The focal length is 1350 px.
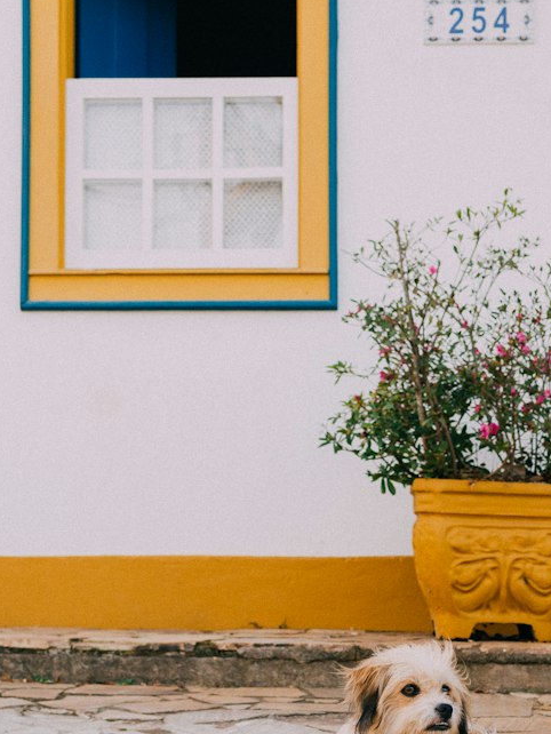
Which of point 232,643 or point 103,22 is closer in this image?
point 232,643

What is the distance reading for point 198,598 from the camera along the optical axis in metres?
5.62

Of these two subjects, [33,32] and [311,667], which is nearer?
[311,667]

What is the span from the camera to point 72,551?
5.71 metres

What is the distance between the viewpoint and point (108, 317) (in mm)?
5800

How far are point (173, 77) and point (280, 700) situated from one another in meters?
3.00

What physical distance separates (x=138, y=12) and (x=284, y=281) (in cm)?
166

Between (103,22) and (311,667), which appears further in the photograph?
(103,22)

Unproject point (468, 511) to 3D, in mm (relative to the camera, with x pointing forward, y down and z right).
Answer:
(4874, 526, 701)

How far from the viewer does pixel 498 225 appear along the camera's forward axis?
222 inches

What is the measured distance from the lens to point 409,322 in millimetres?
5114

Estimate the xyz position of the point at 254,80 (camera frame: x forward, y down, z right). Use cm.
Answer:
(603, -124, -9)

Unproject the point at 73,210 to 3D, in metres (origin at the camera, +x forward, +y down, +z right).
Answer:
(5.96, -0.66, -0.86)

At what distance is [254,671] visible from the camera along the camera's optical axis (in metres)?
5.08

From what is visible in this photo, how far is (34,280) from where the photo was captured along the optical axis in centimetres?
585

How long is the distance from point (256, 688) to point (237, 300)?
1.64 m

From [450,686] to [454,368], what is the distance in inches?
99.9

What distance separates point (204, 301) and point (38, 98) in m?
1.12

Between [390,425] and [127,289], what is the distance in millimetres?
1376

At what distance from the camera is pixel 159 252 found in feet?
19.4

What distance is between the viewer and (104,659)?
516cm
